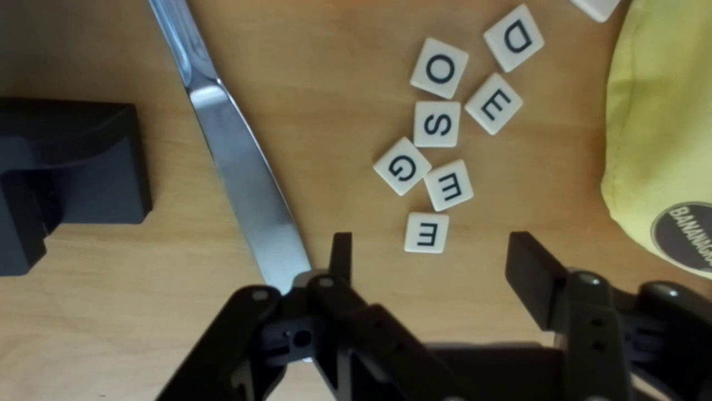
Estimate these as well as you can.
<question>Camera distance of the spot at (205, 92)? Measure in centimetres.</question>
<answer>15.1</answer>
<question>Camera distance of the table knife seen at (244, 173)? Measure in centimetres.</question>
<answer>16.4</answer>
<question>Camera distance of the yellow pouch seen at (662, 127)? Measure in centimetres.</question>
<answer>15.8</answer>
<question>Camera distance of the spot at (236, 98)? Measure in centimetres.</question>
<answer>15.7</answer>
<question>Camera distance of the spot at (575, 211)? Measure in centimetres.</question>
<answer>19.4</answer>
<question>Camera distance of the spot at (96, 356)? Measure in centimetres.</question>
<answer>18.7</answer>
